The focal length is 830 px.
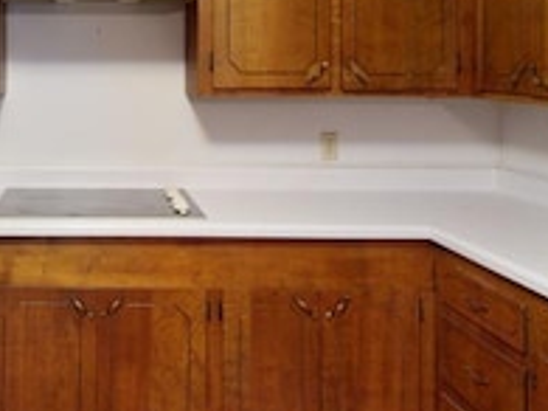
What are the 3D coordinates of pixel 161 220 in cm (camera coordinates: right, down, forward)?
(-37, 5, 267)

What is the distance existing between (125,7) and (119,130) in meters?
0.49

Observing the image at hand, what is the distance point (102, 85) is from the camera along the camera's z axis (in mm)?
3205

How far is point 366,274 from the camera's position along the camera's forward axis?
9.19 feet

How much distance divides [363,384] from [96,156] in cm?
129

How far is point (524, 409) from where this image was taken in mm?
2346

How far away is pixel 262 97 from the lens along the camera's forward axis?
122 inches

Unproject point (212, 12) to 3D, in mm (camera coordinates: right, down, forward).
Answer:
(-228, -688, 2944)

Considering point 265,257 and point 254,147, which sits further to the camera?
point 254,147

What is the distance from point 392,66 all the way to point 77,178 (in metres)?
1.25

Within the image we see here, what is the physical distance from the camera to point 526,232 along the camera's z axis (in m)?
2.74

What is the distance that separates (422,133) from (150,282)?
1400 mm

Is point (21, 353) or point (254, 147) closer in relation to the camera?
point (21, 353)

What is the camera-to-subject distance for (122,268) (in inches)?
104

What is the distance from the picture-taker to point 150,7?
3189 mm

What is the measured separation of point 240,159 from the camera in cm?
335

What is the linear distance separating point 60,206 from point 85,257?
12.0 inches

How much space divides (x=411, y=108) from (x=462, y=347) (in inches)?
45.0

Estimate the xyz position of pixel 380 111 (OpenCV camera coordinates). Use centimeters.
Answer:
(40, -38, 347)

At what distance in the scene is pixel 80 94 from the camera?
3185 mm
